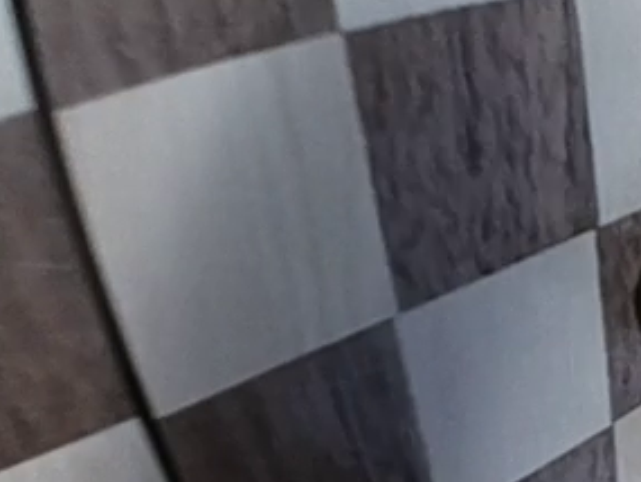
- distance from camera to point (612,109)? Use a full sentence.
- Relative to the camera, point (612,109) sits at a depth of 8.9 centimetres.
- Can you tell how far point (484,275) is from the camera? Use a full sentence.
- The camera sees point (484,275) at a depth of 8.6 centimetres.
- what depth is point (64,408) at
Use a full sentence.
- The range from the camera to point (64,408) is 7.0 centimetres.
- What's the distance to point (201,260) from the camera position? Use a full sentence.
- In this image, the depth of point (201,260) is roughly 7.2 centimetres.
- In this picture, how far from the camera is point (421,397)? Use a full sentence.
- The camera's distance to point (421,397) comes out to 8.6 centimetres.
